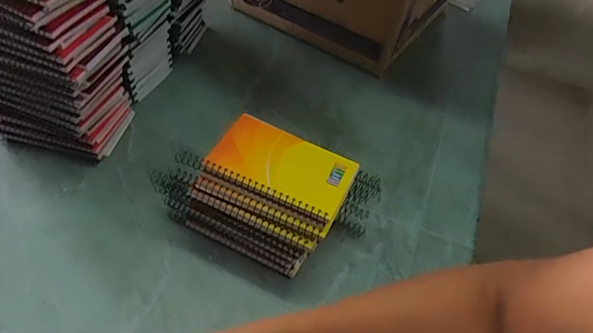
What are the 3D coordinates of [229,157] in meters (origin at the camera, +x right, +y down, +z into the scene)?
(-0.062, -0.009, 0.430)

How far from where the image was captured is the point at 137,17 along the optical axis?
54.8 cm

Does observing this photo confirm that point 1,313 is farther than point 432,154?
No

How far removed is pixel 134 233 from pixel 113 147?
0.13m

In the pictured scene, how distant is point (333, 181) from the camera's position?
1.430ft

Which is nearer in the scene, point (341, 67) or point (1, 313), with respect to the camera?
point (1, 313)

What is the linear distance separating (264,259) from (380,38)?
0.36 m

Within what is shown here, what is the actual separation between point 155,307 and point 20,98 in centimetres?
27.9

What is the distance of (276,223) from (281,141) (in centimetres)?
8.3

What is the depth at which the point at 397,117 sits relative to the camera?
63.6 cm

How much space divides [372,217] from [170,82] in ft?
1.14

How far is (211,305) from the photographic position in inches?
17.38

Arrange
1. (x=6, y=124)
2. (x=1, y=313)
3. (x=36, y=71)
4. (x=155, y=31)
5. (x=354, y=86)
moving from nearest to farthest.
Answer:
(x=1, y=313)
(x=36, y=71)
(x=6, y=124)
(x=155, y=31)
(x=354, y=86)

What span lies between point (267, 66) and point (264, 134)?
256 mm

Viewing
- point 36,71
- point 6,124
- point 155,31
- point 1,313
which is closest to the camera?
point 1,313

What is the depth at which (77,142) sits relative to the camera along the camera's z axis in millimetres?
532

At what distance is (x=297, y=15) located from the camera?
72.1 cm

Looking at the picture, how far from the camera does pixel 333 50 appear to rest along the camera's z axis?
2.329 feet

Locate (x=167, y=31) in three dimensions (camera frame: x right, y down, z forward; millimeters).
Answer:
(-175, -182, 630)

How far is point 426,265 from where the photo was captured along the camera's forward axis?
0.51 m

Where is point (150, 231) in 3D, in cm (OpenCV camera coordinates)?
(-15.4, 6.8, 49.1)

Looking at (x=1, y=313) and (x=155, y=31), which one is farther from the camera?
(x=155, y=31)

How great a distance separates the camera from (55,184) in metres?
0.52
